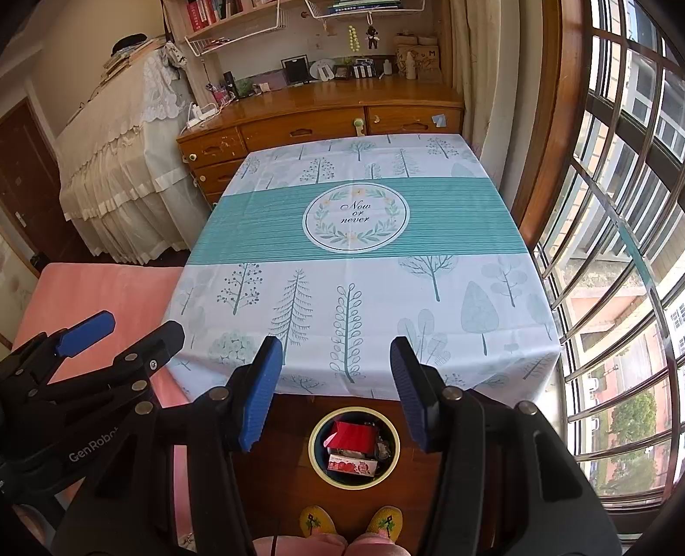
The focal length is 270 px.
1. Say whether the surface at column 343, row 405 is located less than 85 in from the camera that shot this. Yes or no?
Yes.
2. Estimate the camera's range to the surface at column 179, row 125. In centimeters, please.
Depth: 97.3 cm.
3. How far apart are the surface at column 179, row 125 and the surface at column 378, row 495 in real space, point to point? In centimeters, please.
The distance is about 177.6 cm.
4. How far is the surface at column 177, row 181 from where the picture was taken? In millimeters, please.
1097 mm.
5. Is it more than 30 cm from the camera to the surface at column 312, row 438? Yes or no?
Yes.
